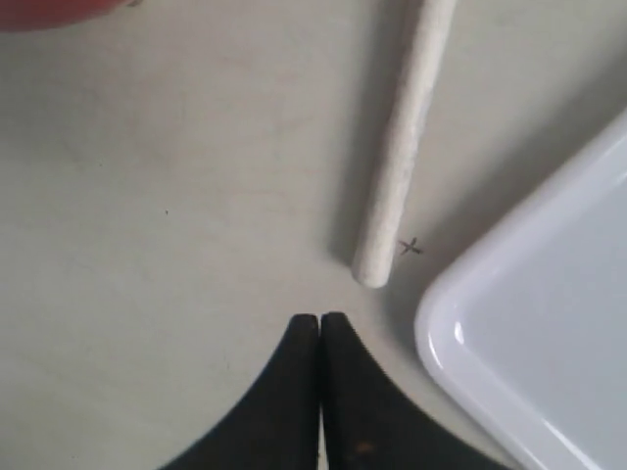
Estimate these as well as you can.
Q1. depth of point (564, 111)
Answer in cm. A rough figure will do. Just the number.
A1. 16

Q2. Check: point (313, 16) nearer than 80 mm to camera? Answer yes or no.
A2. no

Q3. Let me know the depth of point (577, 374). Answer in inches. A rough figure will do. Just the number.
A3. 7

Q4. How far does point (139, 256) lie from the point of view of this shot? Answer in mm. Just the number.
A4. 224

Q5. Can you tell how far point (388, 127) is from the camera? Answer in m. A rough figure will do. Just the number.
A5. 0.18

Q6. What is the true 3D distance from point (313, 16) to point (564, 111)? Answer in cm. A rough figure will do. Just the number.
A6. 9

